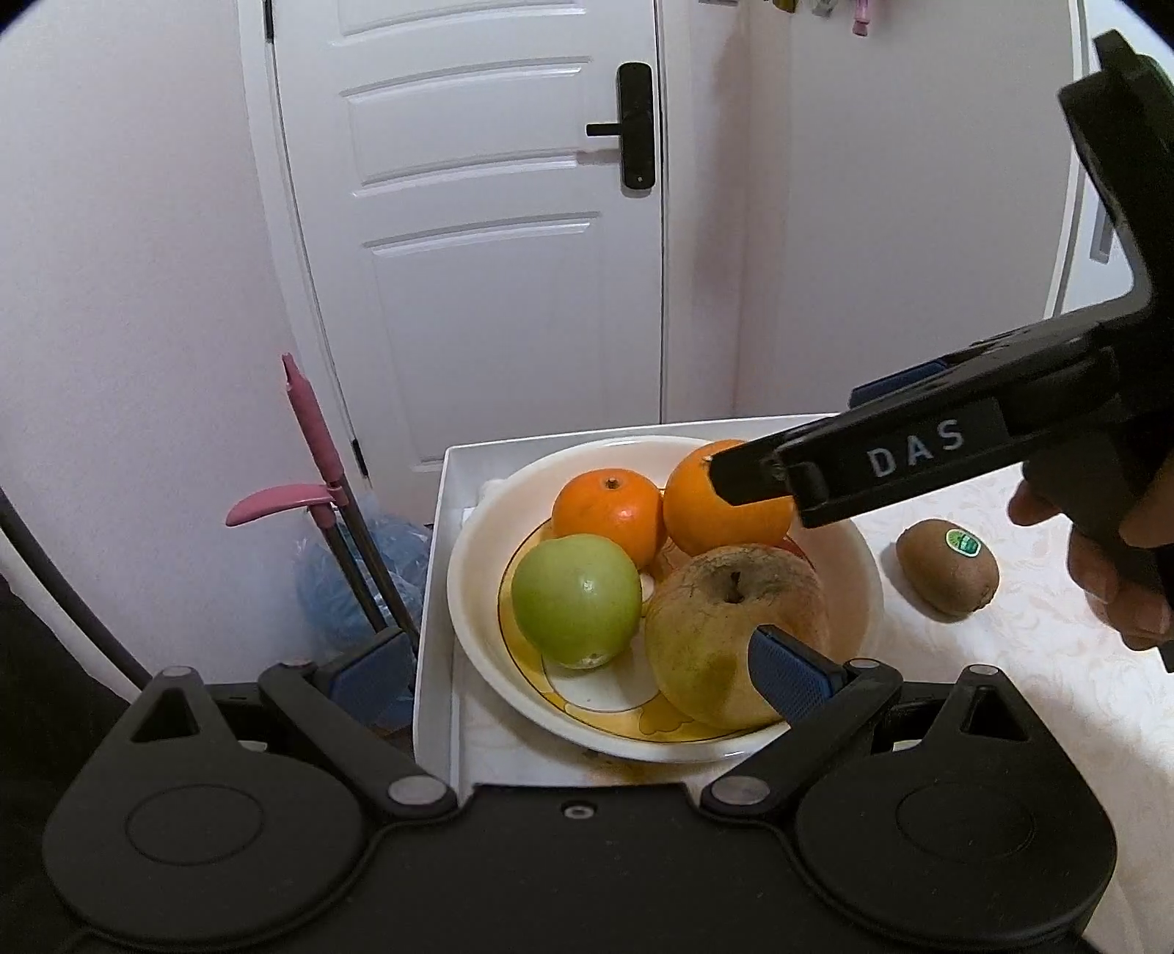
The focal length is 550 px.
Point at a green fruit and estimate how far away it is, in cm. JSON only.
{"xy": [577, 588], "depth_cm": 20.9}
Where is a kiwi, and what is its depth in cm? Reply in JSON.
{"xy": [947, 564], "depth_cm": 23.6}
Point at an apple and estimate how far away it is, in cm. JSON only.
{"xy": [703, 617], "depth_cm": 18.2}
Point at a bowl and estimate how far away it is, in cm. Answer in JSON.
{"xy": [613, 710], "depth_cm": 21.7}
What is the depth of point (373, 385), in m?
1.20
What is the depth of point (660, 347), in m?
1.23
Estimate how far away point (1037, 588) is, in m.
0.25
